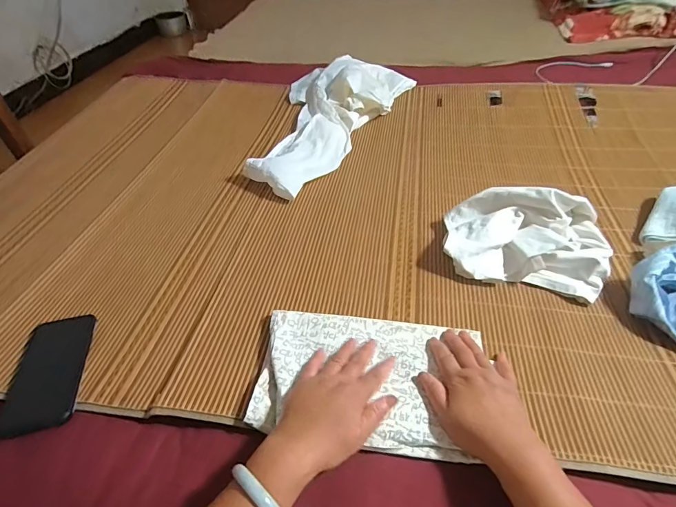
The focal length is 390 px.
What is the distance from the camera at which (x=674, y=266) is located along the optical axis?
1.816ft

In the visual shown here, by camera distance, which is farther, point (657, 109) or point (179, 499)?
point (657, 109)

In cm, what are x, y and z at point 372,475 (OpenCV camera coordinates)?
(3.6, 23.1, 40.7)

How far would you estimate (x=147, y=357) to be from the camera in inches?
20.60

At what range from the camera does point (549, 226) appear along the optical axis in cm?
59.9

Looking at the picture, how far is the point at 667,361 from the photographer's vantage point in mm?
503

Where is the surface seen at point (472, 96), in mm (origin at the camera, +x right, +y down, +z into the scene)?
(365, -428, 1061)

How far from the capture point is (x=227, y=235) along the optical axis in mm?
699

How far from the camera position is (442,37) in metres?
1.502

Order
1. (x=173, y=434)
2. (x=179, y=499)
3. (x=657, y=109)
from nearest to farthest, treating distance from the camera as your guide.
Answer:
1. (x=179, y=499)
2. (x=173, y=434)
3. (x=657, y=109)

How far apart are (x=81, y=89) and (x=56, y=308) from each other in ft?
7.672

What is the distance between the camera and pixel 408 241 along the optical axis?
67.8 centimetres

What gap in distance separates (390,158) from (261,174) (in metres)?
0.303

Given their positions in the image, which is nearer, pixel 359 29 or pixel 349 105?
pixel 349 105

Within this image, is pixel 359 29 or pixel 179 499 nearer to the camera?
pixel 179 499

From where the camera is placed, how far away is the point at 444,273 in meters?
0.625

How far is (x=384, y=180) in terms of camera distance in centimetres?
82.7

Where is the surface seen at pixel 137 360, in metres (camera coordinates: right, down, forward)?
(-0.267, 0.142, 0.520)

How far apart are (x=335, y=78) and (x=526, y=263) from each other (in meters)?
0.745

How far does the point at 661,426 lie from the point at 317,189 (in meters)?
0.624

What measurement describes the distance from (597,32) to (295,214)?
140.8 centimetres

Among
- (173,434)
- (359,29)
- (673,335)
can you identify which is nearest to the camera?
(173,434)

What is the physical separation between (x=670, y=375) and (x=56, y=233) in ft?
3.166
